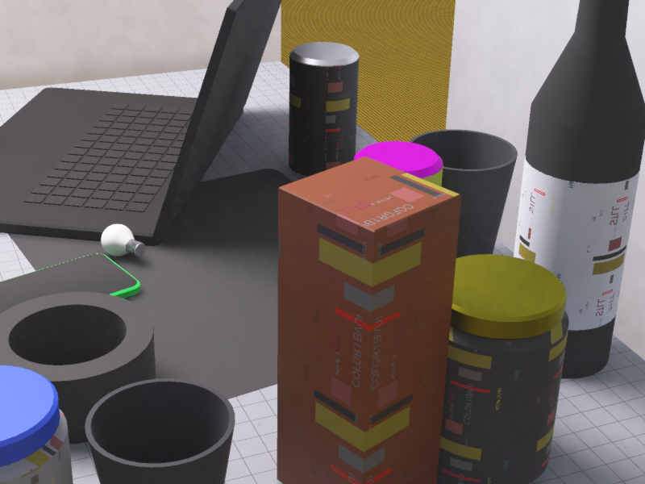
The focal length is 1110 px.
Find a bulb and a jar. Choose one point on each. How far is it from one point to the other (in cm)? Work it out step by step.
Bulb: at (121, 241), depth ≈ 91.1 cm
Jar: at (501, 371), depth ≈ 62.1 cm
Offset across the image ≈ 27.6 cm
Depth offset = 91.1 − 62.1 = 29.0 cm
Total distance = √(offset across the image² + depth offset²) = √(27.6² + 29.0²) = 40.0 cm
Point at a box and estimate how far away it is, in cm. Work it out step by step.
Position in the image: (363, 324)
Opposite edges: (277, 319), (450, 321)
Size in the image = √((450 − 277)² + (321 − 319)²) = 173 px
Actual size ≈ 9.6 cm
Depth = focal length × actual size / size in the image = 1110 × 9.6 / 173 = 61.6 cm
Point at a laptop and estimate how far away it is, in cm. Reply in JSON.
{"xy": [126, 144], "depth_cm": 111.5}
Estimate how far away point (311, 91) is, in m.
1.03
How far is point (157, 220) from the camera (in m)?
0.93
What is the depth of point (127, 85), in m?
1.32
